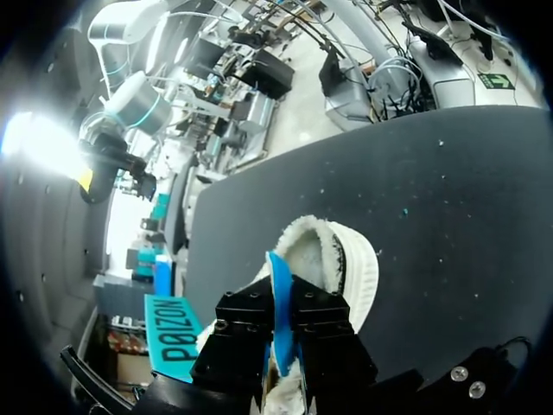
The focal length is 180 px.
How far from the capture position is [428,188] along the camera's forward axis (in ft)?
0.339

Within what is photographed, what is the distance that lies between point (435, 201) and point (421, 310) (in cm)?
7.9

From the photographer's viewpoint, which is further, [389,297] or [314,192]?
[314,192]

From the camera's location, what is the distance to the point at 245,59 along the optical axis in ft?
4.922

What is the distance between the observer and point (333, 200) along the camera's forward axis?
0.561 feet

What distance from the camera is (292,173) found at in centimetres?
22.5

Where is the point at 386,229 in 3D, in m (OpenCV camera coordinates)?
(0.079, 0.012, 0.125)

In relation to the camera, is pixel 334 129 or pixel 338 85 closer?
pixel 338 85

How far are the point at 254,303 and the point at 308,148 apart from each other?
0.186 metres

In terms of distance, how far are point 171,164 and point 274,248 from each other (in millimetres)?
5070

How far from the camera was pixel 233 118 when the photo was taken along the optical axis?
5.278 feet

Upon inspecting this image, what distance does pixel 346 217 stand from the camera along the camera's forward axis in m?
0.156

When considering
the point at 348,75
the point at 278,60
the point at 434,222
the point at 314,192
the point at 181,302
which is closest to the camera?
the point at 434,222

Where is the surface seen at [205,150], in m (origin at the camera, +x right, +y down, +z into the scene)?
(-1.410, -1.142, 2.884)

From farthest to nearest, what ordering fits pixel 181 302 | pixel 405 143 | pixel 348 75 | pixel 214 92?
1. pixel 214 92
2. pixel 348 75
3. pixel 181 302
4. pixel 405 143

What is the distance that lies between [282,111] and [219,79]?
3.013 ft

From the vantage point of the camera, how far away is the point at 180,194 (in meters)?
1.118

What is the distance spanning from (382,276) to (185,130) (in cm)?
396.7

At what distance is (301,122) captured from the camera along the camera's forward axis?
4.785 ft

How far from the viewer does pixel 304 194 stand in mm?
202

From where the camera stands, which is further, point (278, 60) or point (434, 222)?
point (278, 60)

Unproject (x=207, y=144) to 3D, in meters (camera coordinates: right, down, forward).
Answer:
(-1.351, -1.223, 2.847)

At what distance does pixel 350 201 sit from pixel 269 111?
1.985 metres
